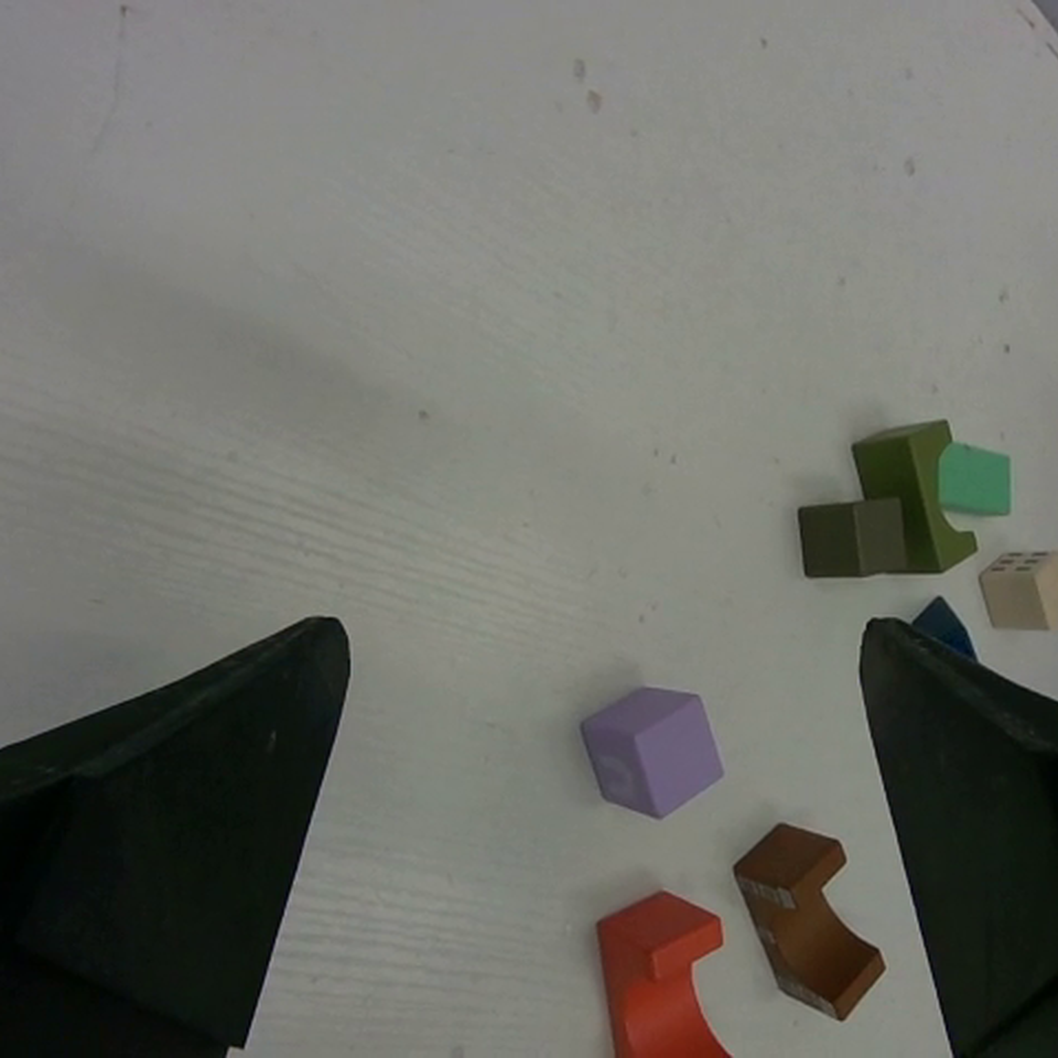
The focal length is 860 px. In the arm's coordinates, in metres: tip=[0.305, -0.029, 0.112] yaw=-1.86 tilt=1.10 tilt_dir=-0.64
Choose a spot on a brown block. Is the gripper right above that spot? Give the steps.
Brown block: at (827, 968)
Where the gripper would land: (372, 670)
Offset right in the picture ≈ 0.172 m
Offset up in the picture ≈ -0.109 m
Picture right, in the arm's axes = (cos(yaw), sin(yaw)) = (cos(-1.86), sin(-1.86)) = (-0.285, -0.958)
Picture up, in the arm's axes = (-sin(yaw), cos(yaw)) = (0.958, -0.285)
Move = offset right × picture right + offset up × picture up = 0.172 × (-0.285, -0.958) + (-0.109) × (0.958, -0.285) = (-0.153, -0.134) m
New position = tip + move = (0.305, -0.029) + (-0.153, -0.134) = (0.152, -0.163) m
Distance to move = √((-0.153)² + (-0.134)²) = 0.203 m
Lined up (within 0.02 m)? 0.203 ≥ 0.02, so no
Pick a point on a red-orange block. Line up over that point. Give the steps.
Red-orange block: at (655, 937)
Where the gripper would land: (372, 670)
Offset right in the picture ≈ 0.088 m
Offset up in the picture ≈ -0.082 m
Picture right, in the arm's axes = (cos(yaw), sin(yaw)) = (cos(-1.86), sin(-1.86)) = (-0.285, -0.958)
Picture up, in the arm's axes = (-sin(yaw), cos(yaw)) = (0.958, -0.285)
Move = offset right × picture right + offset up × picture up = 0.088 × (-0.285, -0.958) + (-0.082) × (0.958, -0.285) = (-0.104, -0.061) m
New position = tip + move = (0.305, -0.029) + (-0.104, -0.061) = (0.201, -0.090) m
Distance to move = √((-0.104)² + (-0.061)²) = 0.121 m
Lined up before moving (within 0.02 m)? 0.121 ≥ 0.02, so no
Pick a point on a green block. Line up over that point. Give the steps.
Green block: at (895, 461)
Where the gripper would land: (372, 670)
Offset right in the picture ≈ 0.204 m
Offset up in the picture ≈ 0.086 m
Picture right, in the arm's axes = (cos(yaw), sin(yaw)) = (cos(-1.86), sin(-1.86)) = (-0.285, -0.958)
Picture up, in the arm's axes = (-sin(yaw), cos(yaw)) = (0.958, -0.285)
Move = offset right × picture right + offset up × picture up = 0.204 × (-0.285, -0.958) + 0.086 × (0.958, -0.285) = (0.024, -0.220) m
New position = tip + move = (0.305, -0.029) + (0.024, -0.220) = (0.329, -0.249) m
Distance to move = √(0.024² + (-0.220)²) = 0.221 m
Lined up before moving (within 0.02 m)? 0.221 ≥ 0.02, so no
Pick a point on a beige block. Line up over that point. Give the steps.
Beige block: at (1028, 585)
Where the gripper would land: (372, 670)
Offset right in the picture ≈ 0.301 m
Offset up in the picture ≈ 0.041 m
Picture right, in the arm's axes = (cos(yaw), sin(yaw)) = (cos(-1.86), sin(-1.86)) = (-0.285, -0.958)
Picture up, in the arm's axes = (-sin(yaw), cos(yaw)) = (0.958, -0.285)
Move = offset right × picture right + offset up × picture up = 0.301 × (-0.285, -0.958) + 0.041 × (0.958, -0.285) = (-0.047, -0.300) m
New position = tip + move = (0.305, -0.029) + (-0.047, -0.300) = (0.258, -0.329) m
Distance to move = √((-0.047)² + (-0.300)²) = 0.304 m
Lined up before moving (within 0.02 m)? 0.304 ≥ 0.02, so no
